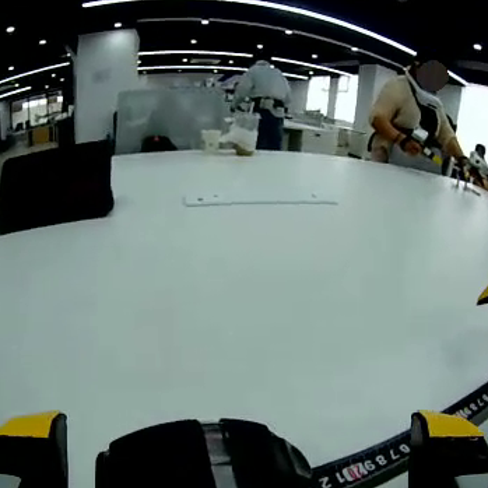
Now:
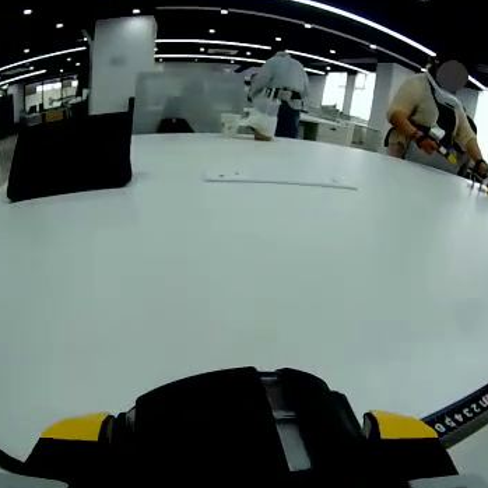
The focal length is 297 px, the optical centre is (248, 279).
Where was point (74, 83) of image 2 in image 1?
[59, 98]
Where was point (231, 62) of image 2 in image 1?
[214, 71]
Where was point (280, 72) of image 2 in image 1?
[261, 81]
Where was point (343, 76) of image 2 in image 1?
[326, 79]
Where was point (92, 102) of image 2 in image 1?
[78, 119]
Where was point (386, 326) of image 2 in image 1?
[357, 350]
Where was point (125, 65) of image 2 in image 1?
[108, 79]
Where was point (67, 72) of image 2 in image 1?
[52, 87]
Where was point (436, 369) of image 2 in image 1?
[406, 390]
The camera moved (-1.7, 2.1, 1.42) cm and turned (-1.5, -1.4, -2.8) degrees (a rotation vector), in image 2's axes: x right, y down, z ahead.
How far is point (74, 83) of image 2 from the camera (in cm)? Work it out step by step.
Match in image 1: (59, 98)
Lens distortion: too large to triangulate
Depth: about 378.7 cm
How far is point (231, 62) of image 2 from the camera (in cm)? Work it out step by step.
Match in image 1: (214, 71)
Lens distortion: too large to triangulate
Depth: about 510.8 cm
